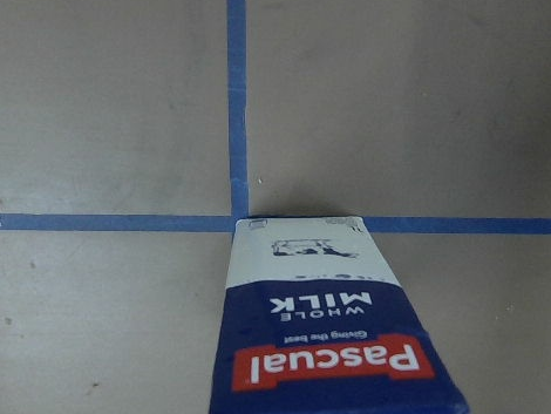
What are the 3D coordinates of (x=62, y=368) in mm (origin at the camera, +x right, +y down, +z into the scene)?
(-137, 104, 347)

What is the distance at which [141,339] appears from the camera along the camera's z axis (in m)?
0.34

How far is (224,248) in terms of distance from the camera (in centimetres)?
32.9

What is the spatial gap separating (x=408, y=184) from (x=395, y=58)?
72mm

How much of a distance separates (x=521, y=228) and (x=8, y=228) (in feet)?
1.00

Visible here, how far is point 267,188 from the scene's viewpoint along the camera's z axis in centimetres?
32.0

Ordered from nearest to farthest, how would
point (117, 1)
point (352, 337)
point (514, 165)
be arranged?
1. point (352, 337)
2. point (117, 1)
3. point (514, 165)

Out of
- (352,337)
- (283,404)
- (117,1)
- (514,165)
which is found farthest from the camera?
(514,165)

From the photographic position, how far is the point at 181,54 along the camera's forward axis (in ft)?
0.99

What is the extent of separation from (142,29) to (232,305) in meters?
0.17

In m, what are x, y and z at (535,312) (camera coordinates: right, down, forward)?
(0.165, 0.067, 0.341)

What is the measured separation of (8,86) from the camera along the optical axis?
30.4 centimetres

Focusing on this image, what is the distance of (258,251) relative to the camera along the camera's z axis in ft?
0.85

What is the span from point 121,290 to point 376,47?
0.677 ft

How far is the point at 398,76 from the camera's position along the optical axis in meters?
0.30

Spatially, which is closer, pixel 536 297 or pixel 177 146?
pixel 177 146

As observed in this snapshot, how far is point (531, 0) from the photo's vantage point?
296mm

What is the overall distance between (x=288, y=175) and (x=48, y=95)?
14.0cm

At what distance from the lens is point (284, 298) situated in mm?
206

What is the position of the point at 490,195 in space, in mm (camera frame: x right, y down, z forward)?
(127, -7, 322)

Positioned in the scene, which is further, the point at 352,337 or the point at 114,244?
the point at 114,244

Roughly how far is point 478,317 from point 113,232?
0.764 feet
